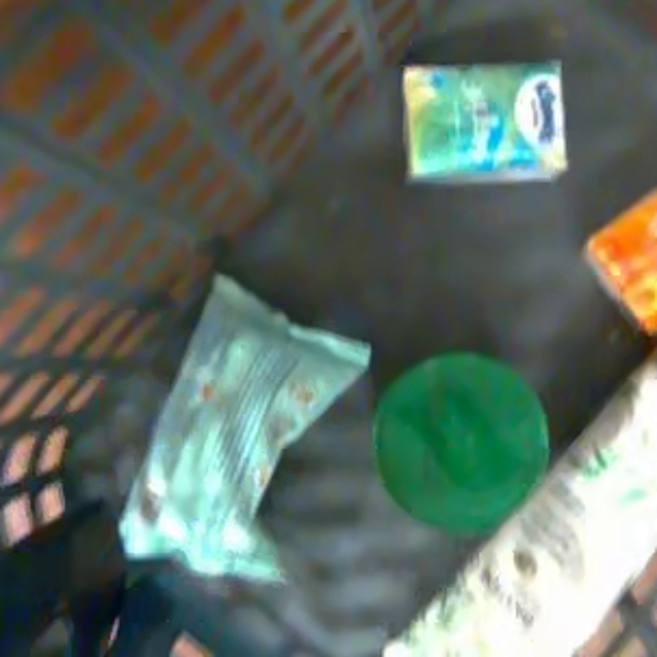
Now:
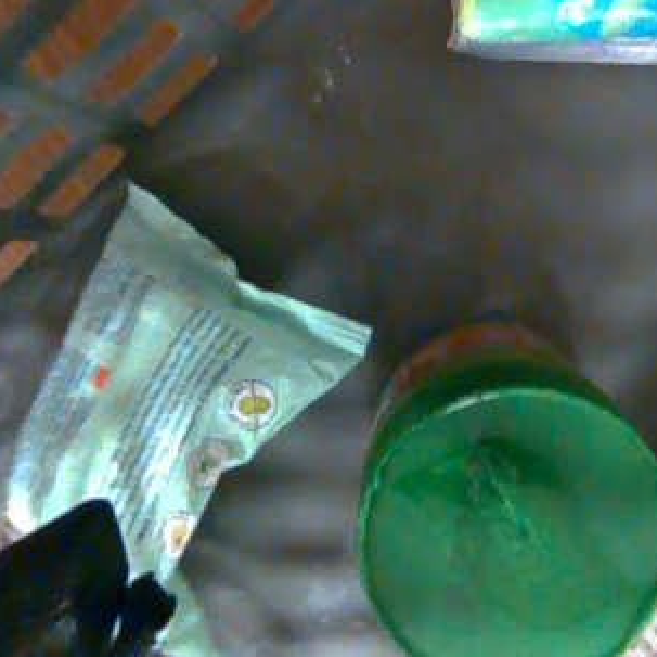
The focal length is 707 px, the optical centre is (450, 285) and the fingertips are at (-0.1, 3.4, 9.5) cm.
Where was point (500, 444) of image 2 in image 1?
[446, 392]
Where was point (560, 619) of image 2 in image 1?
[487, 484]
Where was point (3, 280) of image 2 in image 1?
[138, 341]
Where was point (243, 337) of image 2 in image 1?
[294, 358]
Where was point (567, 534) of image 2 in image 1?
[486, 437]
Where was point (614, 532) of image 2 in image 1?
[512, 433]
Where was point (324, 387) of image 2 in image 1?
[345, 384]
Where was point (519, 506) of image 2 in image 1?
[459, 422]
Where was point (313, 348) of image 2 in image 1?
[336, 362]
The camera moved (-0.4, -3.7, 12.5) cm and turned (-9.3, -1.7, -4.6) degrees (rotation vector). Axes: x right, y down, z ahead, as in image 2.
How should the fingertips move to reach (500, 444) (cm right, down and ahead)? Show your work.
Same point in image 1: (446, 392)
Lens distortion: small
Corrected for the turn = (446, 392) rotated by (9.3, 1.7, 4.6) degrees = (463, 277)
Parallax in y = 277 − 444 = -167 px
Pixels from centre = 277 − 285 = -8 px
Depth = (focal length × move down − pixels from centre × move ahead) / parallax = (707 × (-3.7) − (-8) × 12.5) / (-167) = (-2615.9 − (-100)) / (-167) = -2515.9 / (-167) = 15.1 cm
Right of the camera = (x − centre x) × depth / focal length = (500 − 450) × 15.1 / 707 = 1.1 cm
Down from the camera = (y − centre y) × depth / focal length = (444 − 285) × 15.1 / 707 = 3.4 cm
From the fingertips = (right, down, depth) − fingertips = (1.1, 3.4, 15.1) − (-0.1, 3.4, 9.5) = (1.2, 0.0, 5.6) cm
If I closed now, would that point be between the fingertips? no
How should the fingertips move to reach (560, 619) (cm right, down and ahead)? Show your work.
Same point in image 1: (487, 484)
Lens distortion: small
Corrected for the turn = (487, 484) rotated by (9.3, 1.7, 4.6) degrees = (495, 368)
Parallax in y = 368 − 619 = -251 px
Pixels from centre = 368 − 285 = 83 px
Depth = (focal length × move down − pixels from centre × move ahead) / parallax = (707 × (-3.7) − 83 × 12.5) / (-251) = (-2615.9 − 1037.5) / (-251) = -3653.4 / (-251) = 14.6 cm
Right of the camera = (x − centre x) × depth / focal length = (560 − 450) × 14.6 / 707 = 2.3 cm
Down from the camera = (y − centre y) × depth / focal length = (619 − 285) × 14.6 / 707 = 6.9 cm
From the fingertips = (right, down, depth) − fingertips = (2.3, 6.9, 14.6) − (-0.1, 3.4, 9.5) = (2.4, 3.5, 5.1) cm
If I closed now, would that point be between the fingertips? no
